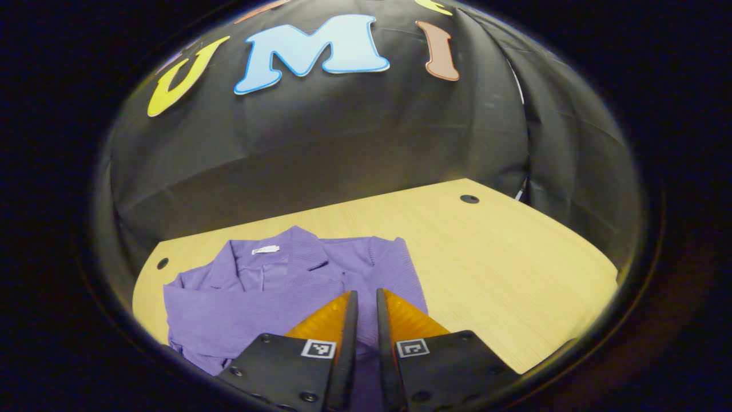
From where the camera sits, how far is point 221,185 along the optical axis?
1.187 feet

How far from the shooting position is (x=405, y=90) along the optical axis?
0.347 m

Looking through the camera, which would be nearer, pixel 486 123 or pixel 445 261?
pixel 445 261

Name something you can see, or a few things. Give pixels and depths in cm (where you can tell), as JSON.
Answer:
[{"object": "purple garment", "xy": [274, 297], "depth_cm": 17.9}, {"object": "wooden table", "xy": [514, 269]}]

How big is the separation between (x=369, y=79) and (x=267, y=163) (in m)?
0.326

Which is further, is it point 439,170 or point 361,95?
point 439,170

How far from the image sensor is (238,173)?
0.364 metres

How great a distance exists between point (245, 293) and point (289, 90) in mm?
455

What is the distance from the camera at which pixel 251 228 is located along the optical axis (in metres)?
0.411

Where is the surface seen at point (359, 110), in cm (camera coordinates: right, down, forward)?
(-1.3, -25.3, 35.1)

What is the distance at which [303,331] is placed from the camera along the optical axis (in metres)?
0.076

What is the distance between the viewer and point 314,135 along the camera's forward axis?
0.365 metres

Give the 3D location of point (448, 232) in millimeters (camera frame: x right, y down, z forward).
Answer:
(156, 45, 318)

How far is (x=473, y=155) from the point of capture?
1.657ft

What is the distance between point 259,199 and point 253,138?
17.6 cm

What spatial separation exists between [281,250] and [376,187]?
306 millimetres

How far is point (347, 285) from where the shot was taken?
198 mm
